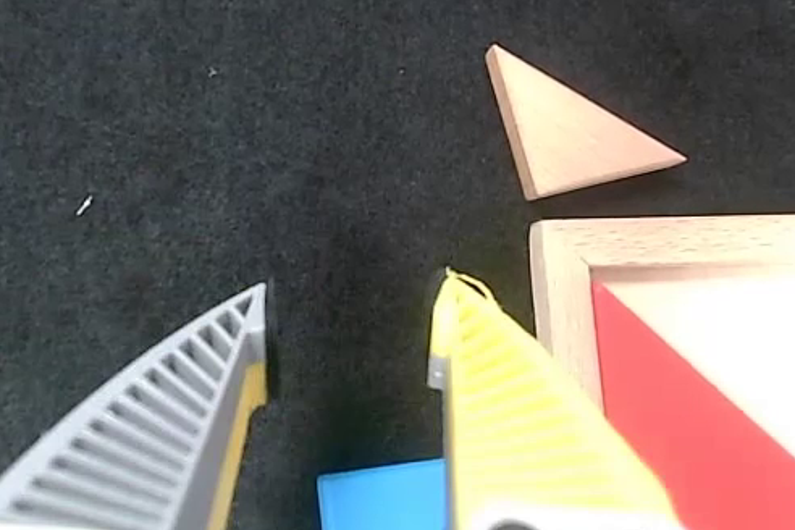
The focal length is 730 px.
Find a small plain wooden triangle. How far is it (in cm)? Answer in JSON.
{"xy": [564, 130], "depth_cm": 15.6}
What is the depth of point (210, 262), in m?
0.154
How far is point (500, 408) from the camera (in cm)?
10.2
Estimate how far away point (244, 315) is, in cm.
11.9
